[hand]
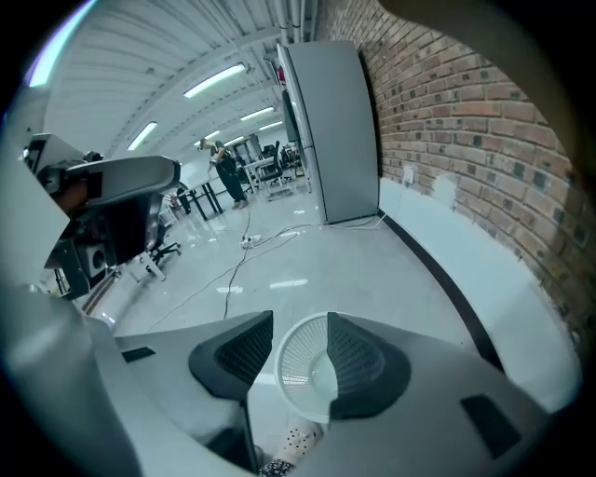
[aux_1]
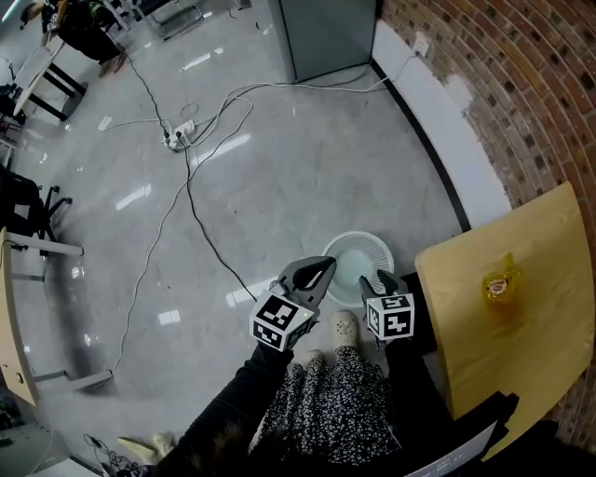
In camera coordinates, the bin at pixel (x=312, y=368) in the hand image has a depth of 16.9 inches.
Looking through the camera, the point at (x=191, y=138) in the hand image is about 127.1 inches away.
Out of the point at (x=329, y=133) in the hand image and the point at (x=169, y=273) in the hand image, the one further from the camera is the point at (x=169, y=273) in the hand image.
